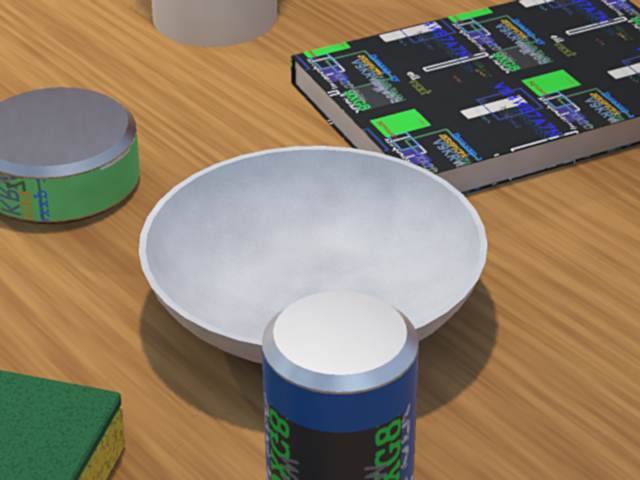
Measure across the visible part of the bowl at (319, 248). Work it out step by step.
True size ≈ 15.8 cm
Opposite edges: (145, 274), (482, 224)
Size in the image = √((482 - 145)² + (274 - 224)²) = 341 px
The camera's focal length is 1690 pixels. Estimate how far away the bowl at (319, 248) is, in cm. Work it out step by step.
Depth = focal length × true size / size in the image = 1690 × 15.8 / 341 = 78.3 cm
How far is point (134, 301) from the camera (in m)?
0.804
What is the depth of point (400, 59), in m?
0.953
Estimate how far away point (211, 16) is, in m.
0.993
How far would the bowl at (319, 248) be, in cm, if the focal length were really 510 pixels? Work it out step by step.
Depth = focal length × true size / size in the image = 510 × 15.8 / 341 = 23.6 cm
